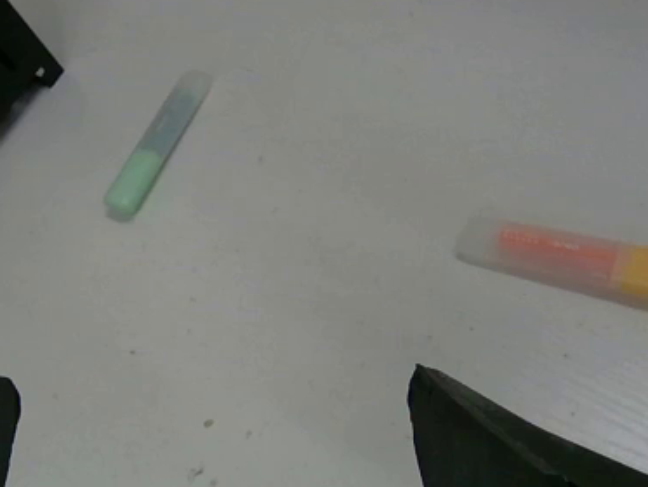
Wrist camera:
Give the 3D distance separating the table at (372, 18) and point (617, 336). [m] About 0.264 m
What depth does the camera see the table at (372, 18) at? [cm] About 48.1 cm
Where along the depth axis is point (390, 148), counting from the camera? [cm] About 42.3 cm
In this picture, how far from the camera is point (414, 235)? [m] About 0.390 m
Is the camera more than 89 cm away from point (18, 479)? No
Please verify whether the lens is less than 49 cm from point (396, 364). Yes
